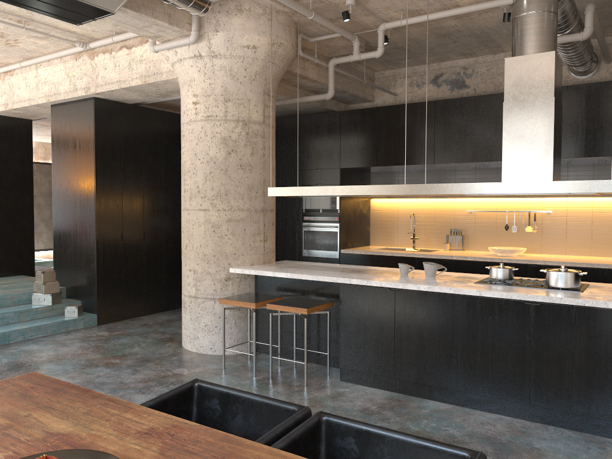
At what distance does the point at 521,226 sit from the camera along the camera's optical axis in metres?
7.48

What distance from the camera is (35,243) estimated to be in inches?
592

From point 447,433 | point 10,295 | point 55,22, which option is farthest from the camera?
point 10,295

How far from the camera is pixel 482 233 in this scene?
7792mm

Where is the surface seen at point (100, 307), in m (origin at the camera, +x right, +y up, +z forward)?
(-2.75, -1.04, 7.09)

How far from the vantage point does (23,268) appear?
8.72m

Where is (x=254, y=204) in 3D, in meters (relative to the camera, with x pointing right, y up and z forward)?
(-0.55, 0.27, 5.75)

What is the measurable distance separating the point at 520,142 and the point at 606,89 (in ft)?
8.61

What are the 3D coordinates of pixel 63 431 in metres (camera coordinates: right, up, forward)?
(-0.90, -0.75, 1.96)

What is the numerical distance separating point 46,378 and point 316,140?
6.11 m

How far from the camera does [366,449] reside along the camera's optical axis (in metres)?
2.06

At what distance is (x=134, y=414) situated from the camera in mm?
2120

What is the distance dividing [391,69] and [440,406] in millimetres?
5812

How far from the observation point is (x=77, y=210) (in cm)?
720

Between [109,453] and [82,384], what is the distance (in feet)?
11.2

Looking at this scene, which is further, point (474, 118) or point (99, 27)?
point (474, 118)

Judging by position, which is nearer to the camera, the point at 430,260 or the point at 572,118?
the point at 572,118

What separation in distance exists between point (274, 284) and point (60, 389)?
131 inches

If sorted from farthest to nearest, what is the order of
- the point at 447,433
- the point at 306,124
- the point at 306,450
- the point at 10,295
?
the point at 306,124, the point at 10,295, the point at 447,433, the point at 306,450

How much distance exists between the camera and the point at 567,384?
3.78 m

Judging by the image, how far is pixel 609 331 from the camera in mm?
3626

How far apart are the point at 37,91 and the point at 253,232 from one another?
4.08m

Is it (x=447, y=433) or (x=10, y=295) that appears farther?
(x=10, y=295)
